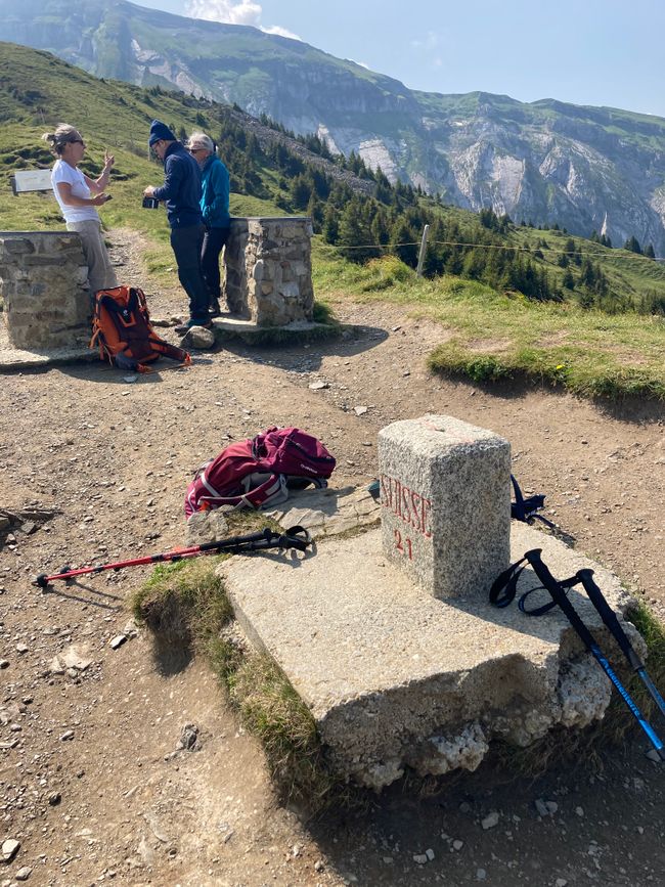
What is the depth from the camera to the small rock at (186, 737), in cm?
360.0
